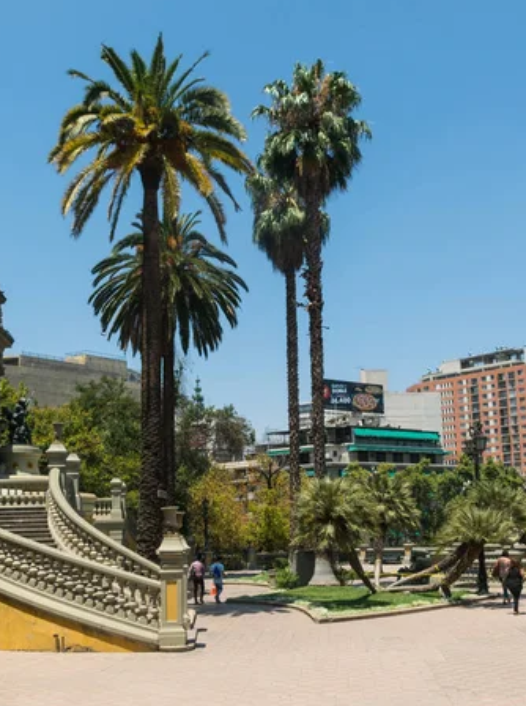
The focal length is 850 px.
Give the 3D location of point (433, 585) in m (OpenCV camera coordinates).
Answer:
(6.25, 8.49, 30.45)

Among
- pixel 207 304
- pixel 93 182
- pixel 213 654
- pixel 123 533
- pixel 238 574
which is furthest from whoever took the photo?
pixel 238 574

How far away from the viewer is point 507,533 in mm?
25652

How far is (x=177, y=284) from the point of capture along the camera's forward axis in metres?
38.1

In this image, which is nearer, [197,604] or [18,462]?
[197,604]

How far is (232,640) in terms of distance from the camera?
60.3 ft

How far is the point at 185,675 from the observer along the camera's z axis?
1388cm

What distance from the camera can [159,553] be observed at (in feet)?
54.8

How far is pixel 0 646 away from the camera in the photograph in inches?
664

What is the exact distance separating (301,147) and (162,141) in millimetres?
13587

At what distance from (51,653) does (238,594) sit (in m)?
17.1

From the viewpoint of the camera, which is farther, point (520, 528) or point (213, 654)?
point (520, 528)

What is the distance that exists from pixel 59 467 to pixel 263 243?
19.5 meters

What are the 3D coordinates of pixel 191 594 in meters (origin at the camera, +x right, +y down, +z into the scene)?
(-2.61, 8.81, 30.60)

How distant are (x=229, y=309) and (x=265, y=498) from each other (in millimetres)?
24688

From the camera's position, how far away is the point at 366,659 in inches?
605

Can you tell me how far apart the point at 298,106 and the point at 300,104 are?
10 cm

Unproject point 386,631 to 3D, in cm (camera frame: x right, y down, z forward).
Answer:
(293, 660, 1976)

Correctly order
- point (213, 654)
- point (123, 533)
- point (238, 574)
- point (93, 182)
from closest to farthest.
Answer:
point (213, 654) < point (93, 182) < point (123, 533) < point (238, 574)

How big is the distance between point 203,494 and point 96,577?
42309mm

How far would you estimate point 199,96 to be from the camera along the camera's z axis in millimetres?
25243

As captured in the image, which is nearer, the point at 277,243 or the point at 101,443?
the point at 277,243

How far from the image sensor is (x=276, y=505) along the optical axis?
6060 cm
